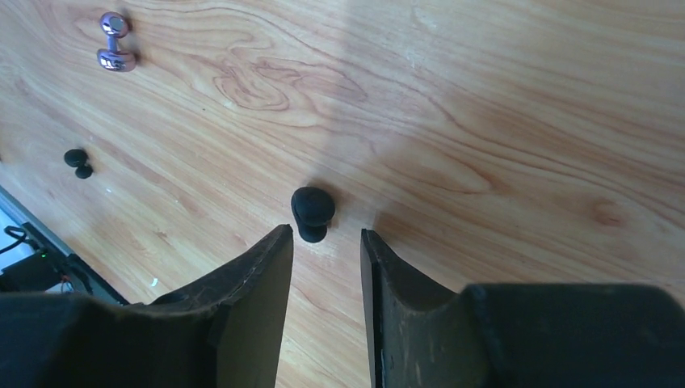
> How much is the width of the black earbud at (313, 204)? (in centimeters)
It's about 1.8 centimeters across.
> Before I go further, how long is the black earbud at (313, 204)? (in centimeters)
It's about 2.6 centimeters long.
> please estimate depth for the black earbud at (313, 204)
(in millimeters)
Approximately 151 millimeters.
